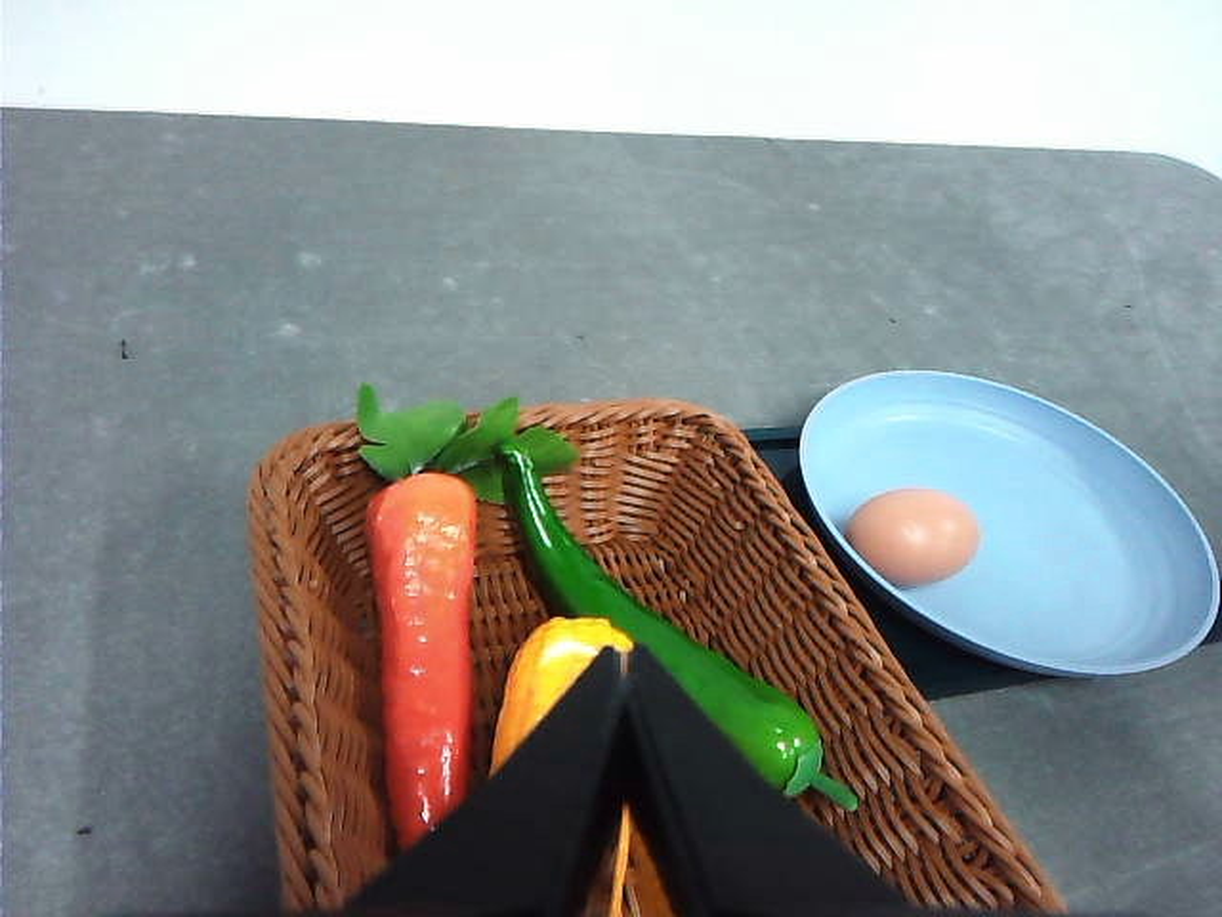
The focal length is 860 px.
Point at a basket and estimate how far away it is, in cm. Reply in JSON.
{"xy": [673, 497], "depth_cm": 38.3}
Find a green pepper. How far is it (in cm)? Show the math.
Pixel: (757, 717)
Opposite edges: (506, 496), (824, 794)
Size in pixels = √((824 - 506)² + (794 - 496)²) = 436 px
Real size ≈ 15.5 cm
Distance = focal length × real size / size in pixels = 860 × 15.5 / 436 = 30.6 cm
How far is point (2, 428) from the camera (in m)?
0.38
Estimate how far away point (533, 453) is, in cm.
33.9
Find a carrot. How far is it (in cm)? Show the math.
Pixel: (422, 516)
Opposite edges: (382, 660), (470, 660)
Size in pixels = 470 - 382 = 88 px
Real size ≈ 2.8 cm
Distance = focal length × real size / size in pixels = 860 × 2.8 / 88 = 27.4 cm
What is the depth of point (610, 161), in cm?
71.1
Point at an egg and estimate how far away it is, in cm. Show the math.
Pixel: (913, 533)
Opposite edges: (877, 495), (954, 572)
Size in pixels = √((954 - 877)² + (572 - 495)²) = 109 px
Real size ≈ 4.9 cm
Distance = focal length × real size / size in pixels = 860 × 4.9 / 109 = 38.7 cm
